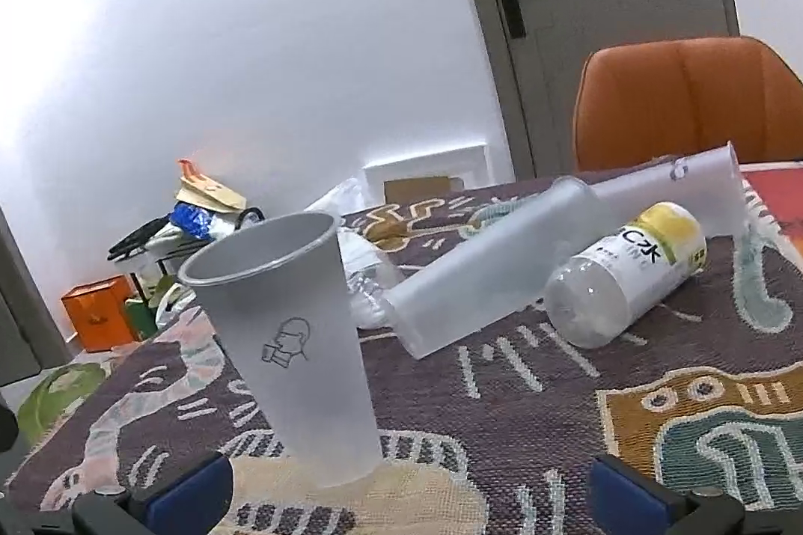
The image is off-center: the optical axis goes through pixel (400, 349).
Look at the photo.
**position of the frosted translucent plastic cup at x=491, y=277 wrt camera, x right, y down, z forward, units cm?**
(6.5, -3.7, 41.3)

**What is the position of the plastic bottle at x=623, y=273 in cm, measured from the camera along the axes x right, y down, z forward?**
(14.3, -3.5, 34.3)

